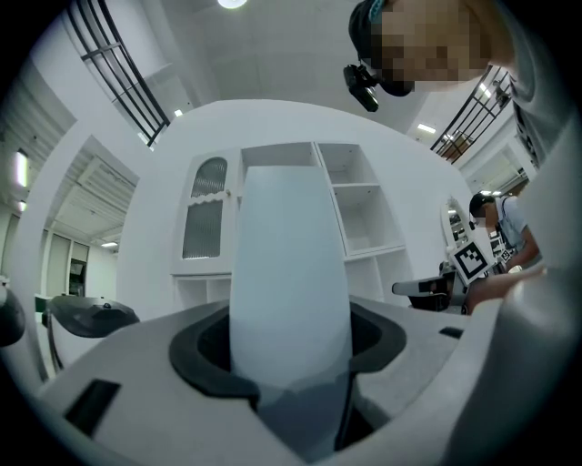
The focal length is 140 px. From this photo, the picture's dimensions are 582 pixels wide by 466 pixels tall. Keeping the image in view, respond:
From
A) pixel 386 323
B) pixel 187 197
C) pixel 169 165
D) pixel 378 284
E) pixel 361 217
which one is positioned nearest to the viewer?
pixel 386 323

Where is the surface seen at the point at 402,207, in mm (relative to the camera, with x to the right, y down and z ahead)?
(777, -164, 797)

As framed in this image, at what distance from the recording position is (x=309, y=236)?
0.335ft

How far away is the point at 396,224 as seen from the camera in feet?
1.71

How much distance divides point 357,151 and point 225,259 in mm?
908

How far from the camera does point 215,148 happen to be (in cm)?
100.8

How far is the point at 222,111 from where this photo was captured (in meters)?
1.32

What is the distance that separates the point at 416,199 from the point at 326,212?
47.43 inches

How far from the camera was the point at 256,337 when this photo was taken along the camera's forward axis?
0.07m

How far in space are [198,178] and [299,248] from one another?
74.0 cm

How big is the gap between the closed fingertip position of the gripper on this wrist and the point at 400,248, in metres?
0.59

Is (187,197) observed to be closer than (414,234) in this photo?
Yes

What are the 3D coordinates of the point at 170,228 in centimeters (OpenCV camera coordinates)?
(-82.2, -1.7, 76.3)

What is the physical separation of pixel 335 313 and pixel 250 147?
0.81 metres

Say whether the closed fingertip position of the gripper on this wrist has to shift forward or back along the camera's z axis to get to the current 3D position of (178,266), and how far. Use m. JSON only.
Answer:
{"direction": "forward", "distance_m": 0.343}

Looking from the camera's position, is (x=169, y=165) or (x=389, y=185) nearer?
(x=389, y=185)

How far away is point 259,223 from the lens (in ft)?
0.34

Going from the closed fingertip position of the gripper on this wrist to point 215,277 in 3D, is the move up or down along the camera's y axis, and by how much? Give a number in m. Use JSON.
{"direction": "down", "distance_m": 0.116}

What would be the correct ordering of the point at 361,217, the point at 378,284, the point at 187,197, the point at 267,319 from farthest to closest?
the point at 361,217 > the point at 378,284 > the point at 187,197 > the point at 267,319

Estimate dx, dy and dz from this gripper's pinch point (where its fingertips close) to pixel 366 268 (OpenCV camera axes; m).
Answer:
(0.425, 0.161, 0.599)

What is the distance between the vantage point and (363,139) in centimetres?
104.7

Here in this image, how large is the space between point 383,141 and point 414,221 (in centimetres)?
87.1

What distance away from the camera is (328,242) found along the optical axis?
0.10m

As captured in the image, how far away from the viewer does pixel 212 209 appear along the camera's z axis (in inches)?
21.14

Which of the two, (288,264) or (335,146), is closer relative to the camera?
(288,264)

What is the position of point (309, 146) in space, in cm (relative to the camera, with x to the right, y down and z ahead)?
(10.6, -47.7, 70.1)

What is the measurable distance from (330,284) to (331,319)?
2.3 cm
